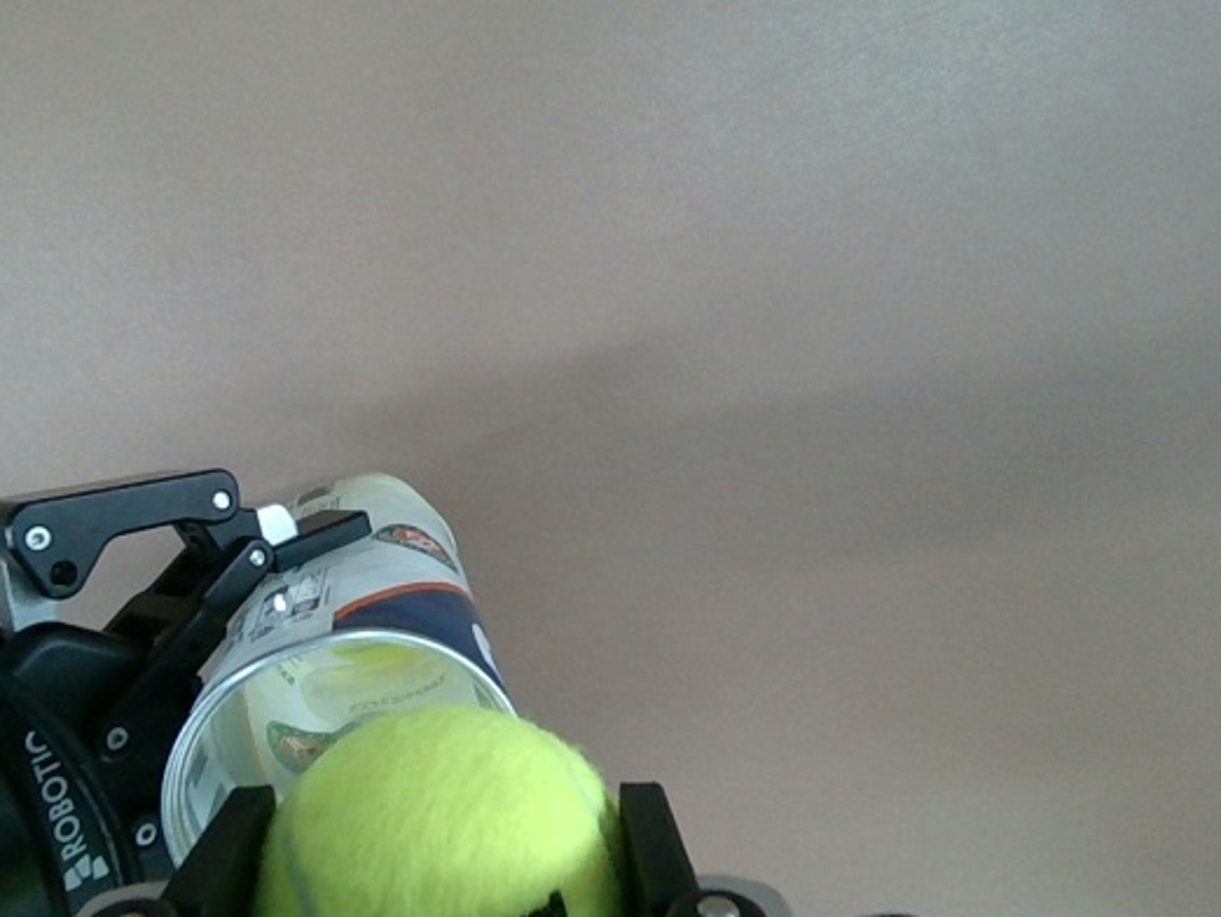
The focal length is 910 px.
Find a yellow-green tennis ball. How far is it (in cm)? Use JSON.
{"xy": [440, 908], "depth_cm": 11.9}
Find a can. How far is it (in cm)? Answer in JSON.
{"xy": [347, 639], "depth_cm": 18.6}
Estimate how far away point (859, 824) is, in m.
0.479
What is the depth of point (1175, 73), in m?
0.369
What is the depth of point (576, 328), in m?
0.418
